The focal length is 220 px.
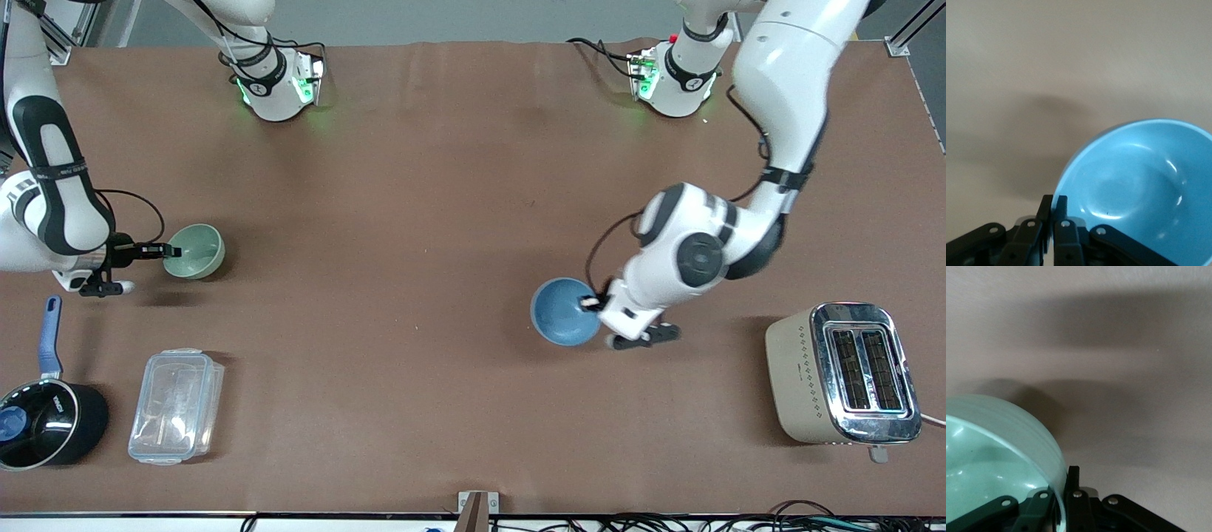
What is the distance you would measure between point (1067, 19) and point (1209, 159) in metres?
0.19

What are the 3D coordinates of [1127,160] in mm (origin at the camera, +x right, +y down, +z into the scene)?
(42, 23, 185)

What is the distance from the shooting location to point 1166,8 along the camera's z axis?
24.0 centimetres

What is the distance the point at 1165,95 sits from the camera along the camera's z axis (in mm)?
266

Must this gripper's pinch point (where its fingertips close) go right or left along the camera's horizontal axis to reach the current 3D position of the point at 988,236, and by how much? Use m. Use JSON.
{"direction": "left", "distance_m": 0.026}

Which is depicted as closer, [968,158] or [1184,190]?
[1184,190]

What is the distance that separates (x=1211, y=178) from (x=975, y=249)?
0.550ft

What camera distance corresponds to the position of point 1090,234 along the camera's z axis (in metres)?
0.11

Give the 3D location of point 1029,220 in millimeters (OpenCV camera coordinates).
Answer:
(-28, 50, 120)

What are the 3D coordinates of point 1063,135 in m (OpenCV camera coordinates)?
(-0.019, 0.003, 0.258)

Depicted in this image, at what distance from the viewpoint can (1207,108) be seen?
0.920 feet

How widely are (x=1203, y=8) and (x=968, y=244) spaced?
0.31 metres

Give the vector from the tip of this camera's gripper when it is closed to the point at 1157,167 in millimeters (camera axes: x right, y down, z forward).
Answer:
(87, -35, 25)

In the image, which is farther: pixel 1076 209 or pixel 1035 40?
pixel 1035 40

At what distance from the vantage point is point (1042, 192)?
0.27 meters

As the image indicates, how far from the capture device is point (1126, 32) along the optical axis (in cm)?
24.0

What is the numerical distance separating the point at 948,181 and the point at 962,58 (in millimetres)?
145

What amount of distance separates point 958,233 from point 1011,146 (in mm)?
140

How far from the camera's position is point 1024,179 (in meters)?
0.27

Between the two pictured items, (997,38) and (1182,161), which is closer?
(1182,161)

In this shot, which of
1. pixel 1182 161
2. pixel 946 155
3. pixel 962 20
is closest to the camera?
pixel 1182 161

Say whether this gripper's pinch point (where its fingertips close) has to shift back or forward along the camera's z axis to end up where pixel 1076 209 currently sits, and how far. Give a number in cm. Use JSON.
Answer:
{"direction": "forward", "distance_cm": 2.4}

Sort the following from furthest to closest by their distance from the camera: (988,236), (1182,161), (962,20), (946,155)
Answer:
(946,155), (962,20), (1182,161), (988,236)

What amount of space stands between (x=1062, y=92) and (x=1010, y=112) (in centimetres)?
6.3

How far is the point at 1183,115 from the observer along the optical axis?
0.28 metres

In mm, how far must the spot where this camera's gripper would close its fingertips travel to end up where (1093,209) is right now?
45
